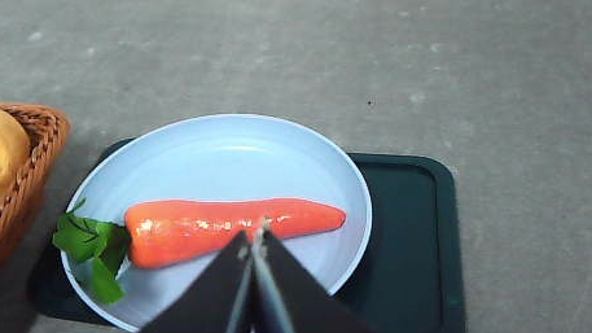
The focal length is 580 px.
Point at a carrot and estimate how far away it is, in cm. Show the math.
Pixel: (171, 231)
Edges: (131, 237), (339, 209)
Apparent size = √((339 - 131)² + (237 - 209)²) = 210 px
Actual size ≈ 13.2 cm
Distance = focal length · actual size / apparent size = 580 · 13.2 / 210 = 36.5 cm
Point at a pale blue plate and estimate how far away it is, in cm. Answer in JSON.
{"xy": [211, 157], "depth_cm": 44.2}
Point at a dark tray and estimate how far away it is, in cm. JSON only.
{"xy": [404, 289], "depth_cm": 34.8}
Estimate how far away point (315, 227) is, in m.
0.372
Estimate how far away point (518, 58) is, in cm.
52.9
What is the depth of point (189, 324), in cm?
8.7
